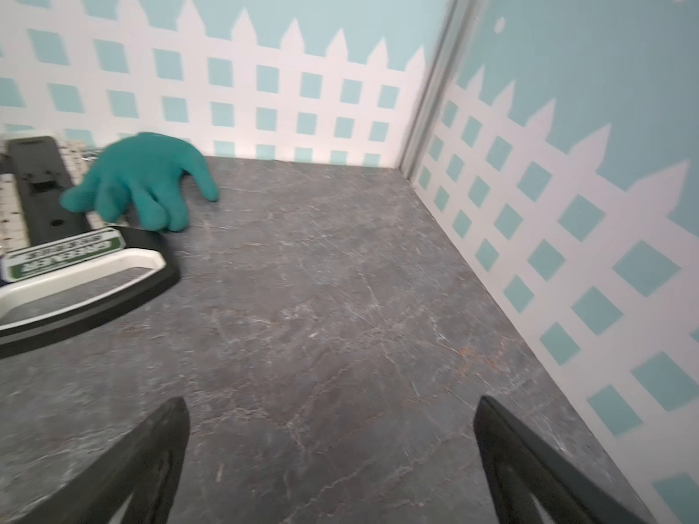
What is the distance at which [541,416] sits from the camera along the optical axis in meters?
0.234

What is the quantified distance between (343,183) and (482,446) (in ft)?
1.205

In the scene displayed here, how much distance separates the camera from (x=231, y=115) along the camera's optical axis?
408mm

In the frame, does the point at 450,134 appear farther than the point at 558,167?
Yes

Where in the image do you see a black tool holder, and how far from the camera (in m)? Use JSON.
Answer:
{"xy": [57, 290], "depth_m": 0.198}

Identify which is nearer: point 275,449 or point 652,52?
point 275,449

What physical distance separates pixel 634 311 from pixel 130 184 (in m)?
0.458

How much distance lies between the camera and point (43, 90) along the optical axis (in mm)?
328

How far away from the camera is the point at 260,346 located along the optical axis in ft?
0.712

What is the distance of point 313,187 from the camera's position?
0.397m

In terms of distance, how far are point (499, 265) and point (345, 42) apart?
341 millimetres

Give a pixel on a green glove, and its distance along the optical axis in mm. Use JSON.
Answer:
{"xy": [147, 181], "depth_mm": 288}

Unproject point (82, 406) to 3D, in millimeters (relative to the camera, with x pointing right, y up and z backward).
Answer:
(-157, -79, -165)

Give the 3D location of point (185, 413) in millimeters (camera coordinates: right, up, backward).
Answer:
(-54, -46, -95)

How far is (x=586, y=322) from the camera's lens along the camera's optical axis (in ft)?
0.933

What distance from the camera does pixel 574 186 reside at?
28.6 cm

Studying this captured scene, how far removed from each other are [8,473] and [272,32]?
1.445ft

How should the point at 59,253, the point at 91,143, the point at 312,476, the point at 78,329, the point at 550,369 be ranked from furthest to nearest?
the point at 91,143
the point at 550,369
the point at 59,253
the point at 78,329
the point at 312,476

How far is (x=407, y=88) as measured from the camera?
45.6cm
